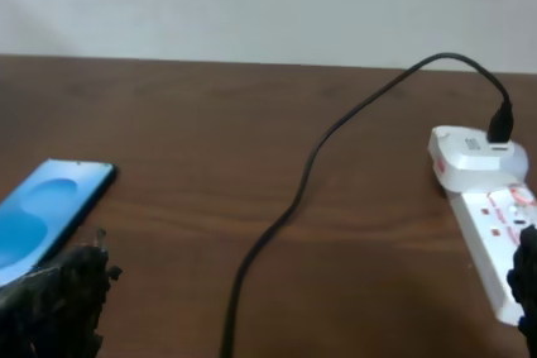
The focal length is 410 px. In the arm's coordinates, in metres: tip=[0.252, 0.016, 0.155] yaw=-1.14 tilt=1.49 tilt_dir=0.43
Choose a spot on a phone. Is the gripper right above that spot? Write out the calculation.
Phone: pixel (29, 225)
Where the gripper would land: below the picture
Gap right in the picture ≈ -0.209 m
Gap up in the picture ≈ 0.173 m
Picture right, in the arm's axes = (cos(yaw), sin(yaw)) = (cos(-1.14), sin(-1.14)) = (0.418, -0.909)
Picture up, in the arm's axes = (-sin(yaw), cos(yaw)) = (0.909, 0.418)
Move = gap right × picture right + gap up × picture up = -0.209 × (0.418, -0.909) + 0.173 × (0.909, 0.418) = (0.070, 0.262) m
Target = tip + move = (0.252, 0.016) + (0.070, 0.262) = (0.322, 0.278) m
Distance to move = √(0.070² + 0.262²) = 0.271 m
Lined up (within 0.02 m)? 0.271 ≥ 0.02, so no
